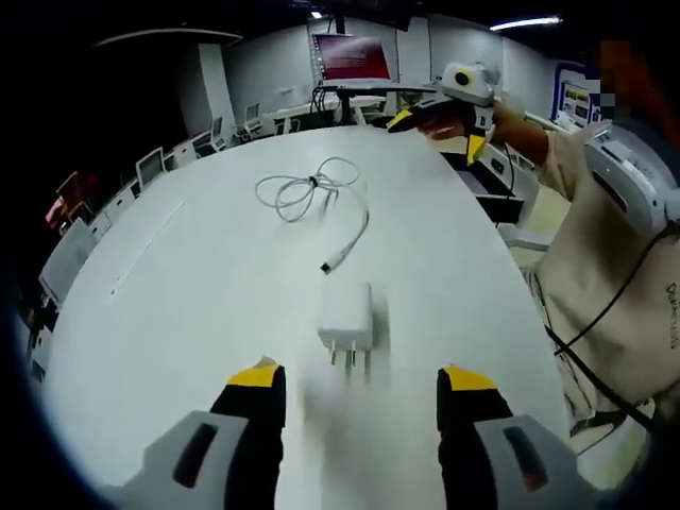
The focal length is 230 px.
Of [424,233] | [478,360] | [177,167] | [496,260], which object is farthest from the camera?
[177,167]

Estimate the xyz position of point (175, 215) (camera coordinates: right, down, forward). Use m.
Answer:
(-0.391, -0.101, 0.359)

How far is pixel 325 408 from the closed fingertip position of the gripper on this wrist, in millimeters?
51

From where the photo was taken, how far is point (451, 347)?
0.147 meters

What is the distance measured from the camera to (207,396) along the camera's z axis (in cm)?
12.6

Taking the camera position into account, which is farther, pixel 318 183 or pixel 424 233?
pixel 318 183

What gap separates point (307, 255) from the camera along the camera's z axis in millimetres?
229

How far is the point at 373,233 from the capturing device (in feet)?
0.804

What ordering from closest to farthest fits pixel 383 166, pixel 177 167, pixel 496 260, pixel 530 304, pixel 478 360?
pixel 478 360, pixel 530 304, pixel 496 260, pixel 383 166, pixel 177 167

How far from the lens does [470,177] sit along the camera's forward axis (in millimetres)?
687

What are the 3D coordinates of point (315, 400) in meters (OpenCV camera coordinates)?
(-0.029, 0.094, 0.130)

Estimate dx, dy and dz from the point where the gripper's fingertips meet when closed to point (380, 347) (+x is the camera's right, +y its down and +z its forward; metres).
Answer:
(0.020, 0.012, 0.030)

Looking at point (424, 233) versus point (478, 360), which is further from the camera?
point (424, 233)

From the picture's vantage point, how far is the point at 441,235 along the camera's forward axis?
9.19 inches

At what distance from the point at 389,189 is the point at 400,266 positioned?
0.150 metres

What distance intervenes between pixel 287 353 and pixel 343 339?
0.173 feet

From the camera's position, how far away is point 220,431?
4.5 centimetres

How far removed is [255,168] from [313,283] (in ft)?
1.321

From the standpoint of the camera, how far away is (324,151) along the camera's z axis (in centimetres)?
47.2

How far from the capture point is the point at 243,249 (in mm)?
248

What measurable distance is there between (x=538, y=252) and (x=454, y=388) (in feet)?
1.850

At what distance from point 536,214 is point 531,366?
1.621 ft

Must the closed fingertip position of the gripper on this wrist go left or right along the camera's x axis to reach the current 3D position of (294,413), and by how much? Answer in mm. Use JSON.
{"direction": "left", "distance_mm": 40}

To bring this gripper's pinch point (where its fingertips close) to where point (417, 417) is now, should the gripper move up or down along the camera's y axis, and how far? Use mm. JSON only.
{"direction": "down", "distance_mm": 50}

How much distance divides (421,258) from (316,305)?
4.26 inches

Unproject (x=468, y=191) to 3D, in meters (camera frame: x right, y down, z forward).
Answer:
(0.168, -0.106, 0.298)

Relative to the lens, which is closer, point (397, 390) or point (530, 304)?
point (397, 390)
